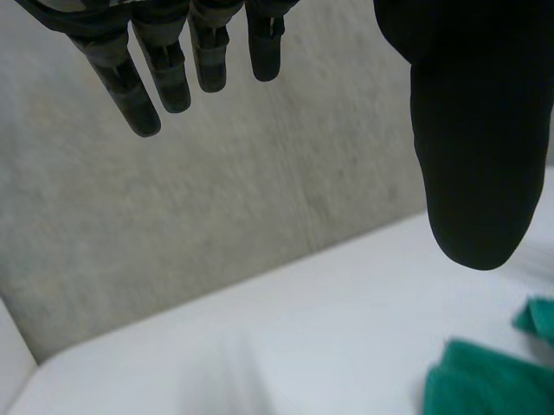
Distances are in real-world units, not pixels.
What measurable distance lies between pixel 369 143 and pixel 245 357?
0.484m

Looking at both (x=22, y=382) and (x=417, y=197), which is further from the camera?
(x=417, y=197)

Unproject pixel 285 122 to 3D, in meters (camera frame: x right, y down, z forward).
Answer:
(0.014, -0.171, 0.660)

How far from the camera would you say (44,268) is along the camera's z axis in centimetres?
59.4

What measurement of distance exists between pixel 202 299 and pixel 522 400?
50.5 cm

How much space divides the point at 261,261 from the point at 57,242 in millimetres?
372

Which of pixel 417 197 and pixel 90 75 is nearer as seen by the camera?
pixel 90 75

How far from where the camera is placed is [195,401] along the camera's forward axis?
0.434m

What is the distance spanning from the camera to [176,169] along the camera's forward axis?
24.49 inches

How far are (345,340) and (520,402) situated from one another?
0.207m

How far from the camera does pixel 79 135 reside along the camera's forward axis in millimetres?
571

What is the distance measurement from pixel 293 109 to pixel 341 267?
320 millimetres

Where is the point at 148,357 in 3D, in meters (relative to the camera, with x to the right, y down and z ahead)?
(-0.204, 0.232, 0.532)

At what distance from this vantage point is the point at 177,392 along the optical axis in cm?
45.2

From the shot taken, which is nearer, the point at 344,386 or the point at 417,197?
the point at 344,386

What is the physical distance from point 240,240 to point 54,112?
387mm

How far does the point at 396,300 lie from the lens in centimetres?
54.4

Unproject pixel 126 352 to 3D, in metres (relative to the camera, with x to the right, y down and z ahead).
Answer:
(-0.250, 0.236, 0.559)

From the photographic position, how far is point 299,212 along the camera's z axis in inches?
27.61

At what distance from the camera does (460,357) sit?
0.421 m

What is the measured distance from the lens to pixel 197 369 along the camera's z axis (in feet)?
1.590
